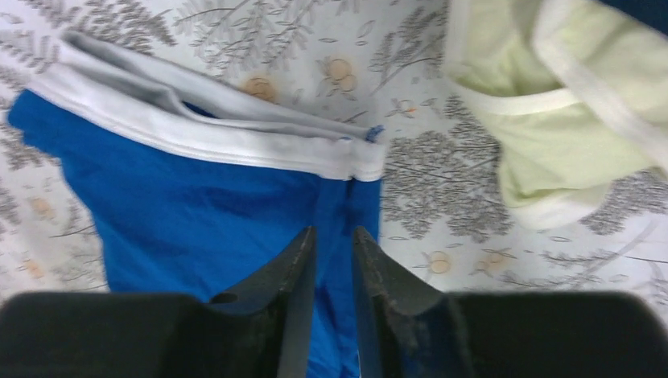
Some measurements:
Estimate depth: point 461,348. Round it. 0.04m
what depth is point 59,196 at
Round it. 0.23m
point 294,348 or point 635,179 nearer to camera point 294,348
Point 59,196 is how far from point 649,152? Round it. 0.31m
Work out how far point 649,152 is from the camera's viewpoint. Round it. 0.11m
